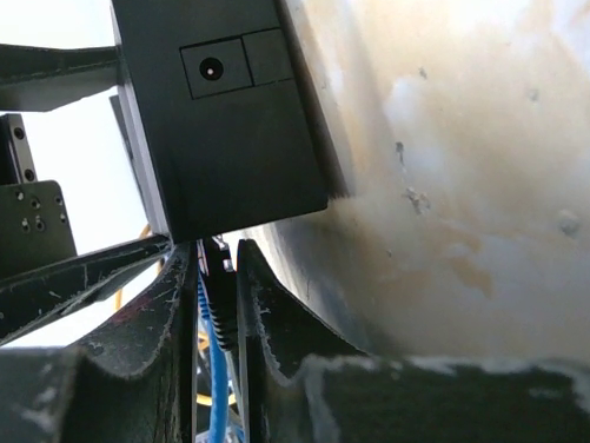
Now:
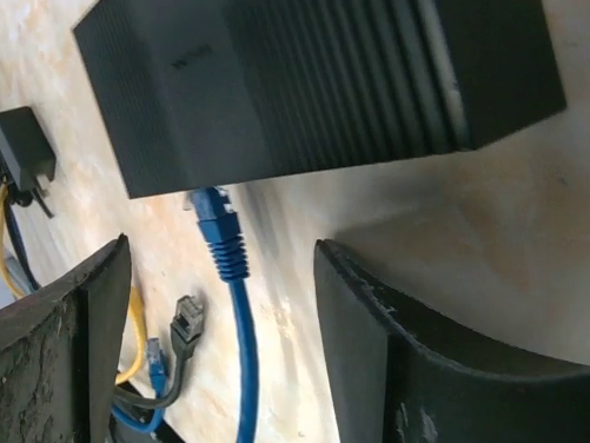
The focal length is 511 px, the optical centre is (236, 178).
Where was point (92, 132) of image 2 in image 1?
hidden
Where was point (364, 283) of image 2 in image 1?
on the gripper
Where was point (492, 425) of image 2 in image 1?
on the gripper
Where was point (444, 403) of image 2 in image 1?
on the gripper
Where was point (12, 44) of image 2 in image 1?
hidden
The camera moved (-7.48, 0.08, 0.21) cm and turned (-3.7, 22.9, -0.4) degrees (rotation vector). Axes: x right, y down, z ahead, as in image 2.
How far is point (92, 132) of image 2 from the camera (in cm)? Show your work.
Match in image 1: hidden, so can't triangulate
Depth by eye ≈ 28.2 cm
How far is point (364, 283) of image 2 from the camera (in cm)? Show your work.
Match in image 1: it moves with the camera, so can't triangulate
Depth by eye ≈ 10.7 cm
